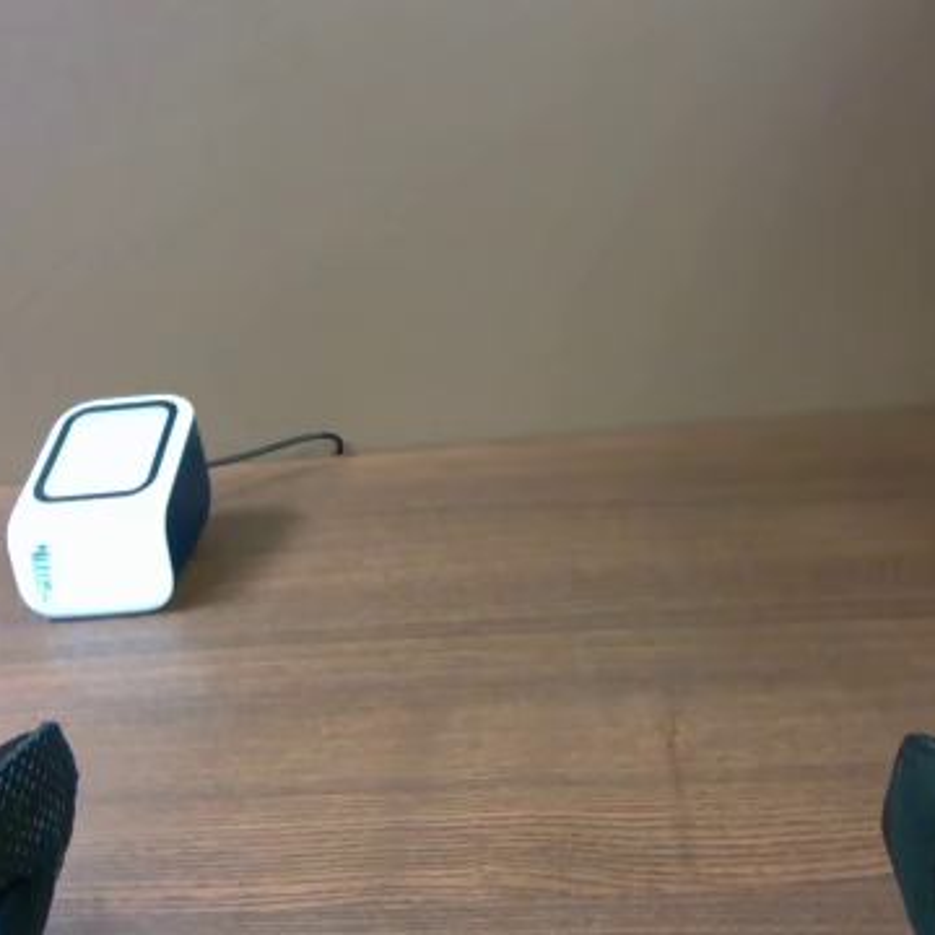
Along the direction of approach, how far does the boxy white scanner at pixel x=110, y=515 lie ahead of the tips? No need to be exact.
33 cm
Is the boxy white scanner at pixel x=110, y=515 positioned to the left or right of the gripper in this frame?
Left
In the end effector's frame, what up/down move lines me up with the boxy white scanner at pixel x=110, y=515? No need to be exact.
14 cm down
